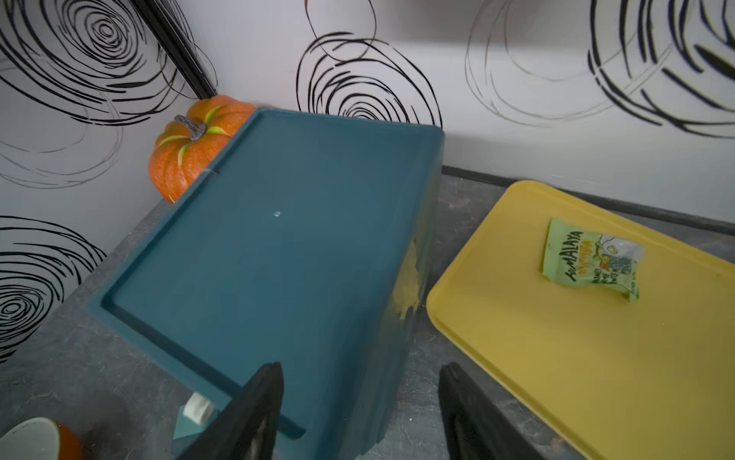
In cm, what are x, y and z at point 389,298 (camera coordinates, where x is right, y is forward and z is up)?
(1.6, 13.9, -3.5)

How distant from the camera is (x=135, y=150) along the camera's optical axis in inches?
22.38

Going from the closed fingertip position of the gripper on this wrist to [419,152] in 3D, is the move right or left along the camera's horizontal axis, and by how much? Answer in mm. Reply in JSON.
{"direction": "right", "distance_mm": 41}

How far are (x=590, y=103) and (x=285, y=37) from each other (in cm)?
48.2

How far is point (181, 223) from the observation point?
0.194 m

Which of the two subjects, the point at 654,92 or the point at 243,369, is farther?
the point at 654,92

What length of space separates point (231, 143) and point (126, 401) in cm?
38.6

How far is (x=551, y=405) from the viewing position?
0.268 metres

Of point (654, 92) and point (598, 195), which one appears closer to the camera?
point (654, 92)

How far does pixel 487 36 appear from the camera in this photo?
32.8 centimetres

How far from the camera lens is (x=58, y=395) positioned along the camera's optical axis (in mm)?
383

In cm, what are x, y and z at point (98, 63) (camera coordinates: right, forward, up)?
(-49.6, 48.6, 29.3)

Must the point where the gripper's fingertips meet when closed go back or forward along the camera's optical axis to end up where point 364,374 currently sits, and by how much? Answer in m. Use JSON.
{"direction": "forward", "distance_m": 0.029}

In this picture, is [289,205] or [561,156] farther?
[561,156]

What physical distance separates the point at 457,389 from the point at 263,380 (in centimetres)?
6.2

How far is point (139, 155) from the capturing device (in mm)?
577

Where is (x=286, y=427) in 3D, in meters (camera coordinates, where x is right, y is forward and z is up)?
(-0.032, 0.112, -0.081)

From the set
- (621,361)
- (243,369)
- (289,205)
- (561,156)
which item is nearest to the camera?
(243,369)

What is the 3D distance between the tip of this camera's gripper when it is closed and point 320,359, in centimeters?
3.5

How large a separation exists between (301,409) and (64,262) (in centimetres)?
69.7

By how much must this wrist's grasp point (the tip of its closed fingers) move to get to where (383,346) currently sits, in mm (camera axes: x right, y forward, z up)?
(13, 54, -13)

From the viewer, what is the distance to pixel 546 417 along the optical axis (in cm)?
26.3

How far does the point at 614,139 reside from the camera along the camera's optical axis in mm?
341

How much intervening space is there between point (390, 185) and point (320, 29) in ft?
1.258

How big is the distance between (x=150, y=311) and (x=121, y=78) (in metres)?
0.604

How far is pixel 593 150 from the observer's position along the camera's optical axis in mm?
361

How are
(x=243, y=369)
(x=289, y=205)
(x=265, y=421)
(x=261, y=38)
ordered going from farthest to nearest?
(x=261, y=38) → (x=289, y=205) → (x=243, y=369) → (x=265, y=421)
